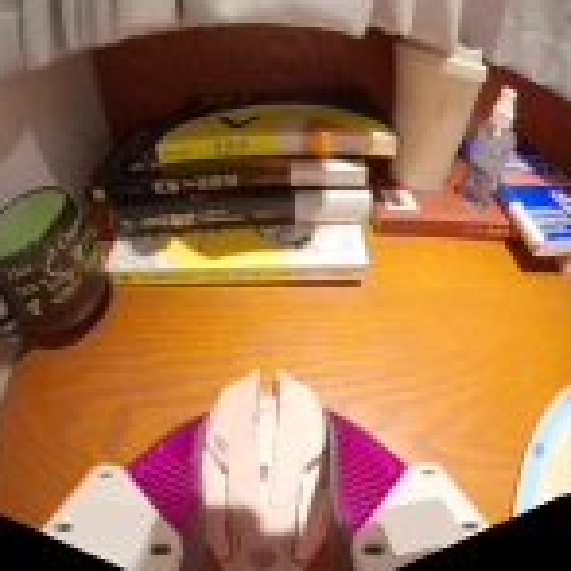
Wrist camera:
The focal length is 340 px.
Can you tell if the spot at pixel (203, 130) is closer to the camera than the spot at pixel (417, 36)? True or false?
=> false
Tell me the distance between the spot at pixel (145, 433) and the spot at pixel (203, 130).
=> 0.246 m
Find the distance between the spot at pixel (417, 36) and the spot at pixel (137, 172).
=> 0.251 m
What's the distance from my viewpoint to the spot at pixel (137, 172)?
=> 0.262 m
